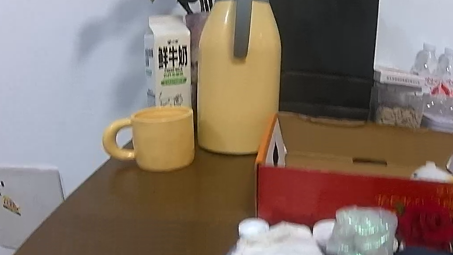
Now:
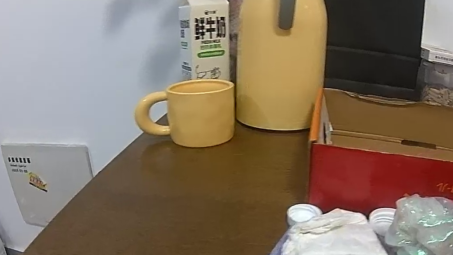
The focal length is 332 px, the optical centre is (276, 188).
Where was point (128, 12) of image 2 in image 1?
[97, 40]
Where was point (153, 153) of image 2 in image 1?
[119, 177]
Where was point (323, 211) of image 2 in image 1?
[270, 225]
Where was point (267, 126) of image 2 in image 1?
[225, 150]
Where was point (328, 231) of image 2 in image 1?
[272, 242]
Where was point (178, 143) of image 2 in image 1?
[142, 167]
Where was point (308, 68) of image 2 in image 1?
[262, 94]
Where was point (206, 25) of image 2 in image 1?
[169, 54]
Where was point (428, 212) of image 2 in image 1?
[364, 222]
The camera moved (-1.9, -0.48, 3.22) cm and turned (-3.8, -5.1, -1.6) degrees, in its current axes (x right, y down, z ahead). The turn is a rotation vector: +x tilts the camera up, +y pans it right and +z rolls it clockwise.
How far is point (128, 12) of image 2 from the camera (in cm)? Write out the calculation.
Same point in image 1: (97, 40)
Lens distortion: too large to triangulate
Depth by eye ≈ 65.6 cm
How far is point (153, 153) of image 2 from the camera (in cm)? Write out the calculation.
Same point in image 1: (119, 177)
Lens distortion: too large to triangulate
Depth by eye ≈ 41.9 cm
